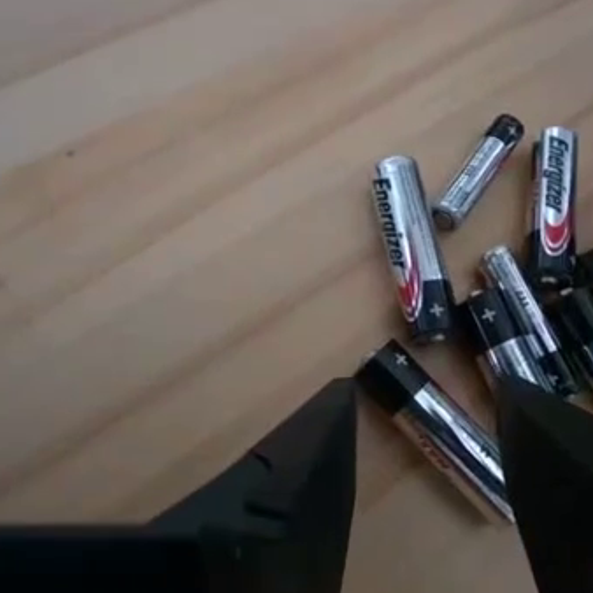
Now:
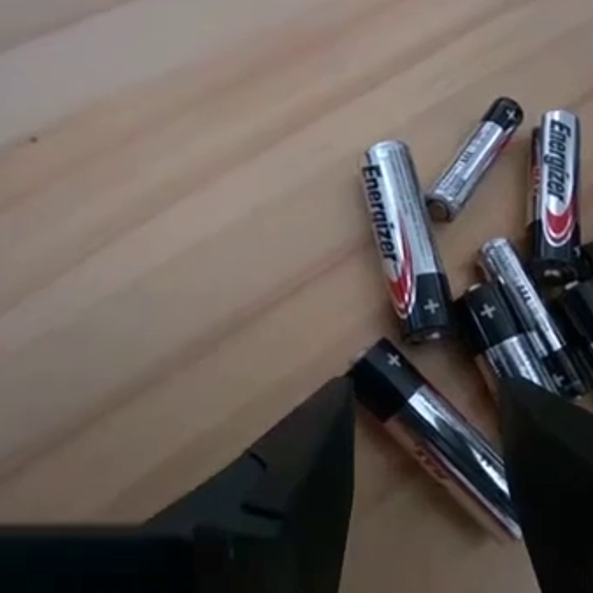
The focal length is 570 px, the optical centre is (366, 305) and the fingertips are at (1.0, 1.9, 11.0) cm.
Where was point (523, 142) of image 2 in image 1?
[524, 157]
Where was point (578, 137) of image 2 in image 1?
[575, 152]
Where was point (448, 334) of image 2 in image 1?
[451, 336]
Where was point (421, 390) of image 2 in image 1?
[426, 387]
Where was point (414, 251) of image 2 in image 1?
[421, 259]
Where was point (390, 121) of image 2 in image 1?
[398, 136]
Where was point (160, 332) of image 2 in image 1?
[187, 332]
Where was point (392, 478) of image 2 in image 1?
[398, 467]
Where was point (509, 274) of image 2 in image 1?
[509, 280]
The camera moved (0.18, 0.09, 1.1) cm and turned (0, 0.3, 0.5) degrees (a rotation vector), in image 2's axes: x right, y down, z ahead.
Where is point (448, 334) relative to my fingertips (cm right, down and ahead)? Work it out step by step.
Same point in image 1: (451, 336)
Lens distortion: small
Without the rotation = (451, 336) rotated by (0, -0.3, -0.5) degrees = (448, 335)
Shift in y = 335 - 334 = 1 px, too small to triangulate
Depth by eye: about 13.0 cm
Right of the camera = (x - centre x) * depth / focal length = (448 - 366) * 13.0 / 570 = 1.9 cm
Down from the camera = (y - centre y) * depth / focal length = (334 - 305) * 13.0 / 570 = 0.7 cm
Offset = (right, down, depth) - fingertips = (1.9, 0.7, 13.0) - (1.0, 1.9, 11.0) = (0.9, -1.2, 2.0) cm
Between the fingers? no
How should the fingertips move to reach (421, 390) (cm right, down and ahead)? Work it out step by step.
Same point in image 1: (426, 387)
Lens distortion: small
Without the rotation = (426, 387) rotated by (0, -0.3, -0.5) degrees = (424, 386)
Shift in y = 386 - 390 = -4 px, too small to triangulate
Depth by eye: about 11.9 cm
Right of the camera = (x - centre x) * depth / focal length = (421 - 366) * 11.9 / 570 = 1.1 cm
Down from the camera = (y - centre y) * depth / focal length = (390 - 305) * 11.9 / 570 = 1.8 cm
Offset = (right, down, depth) - fingertips = (1.1, 1.8, 11.9) - (1.0, 1.9, 11.0) = (0.1, -0.1, 0.9) cm
Between the fingers? maybe
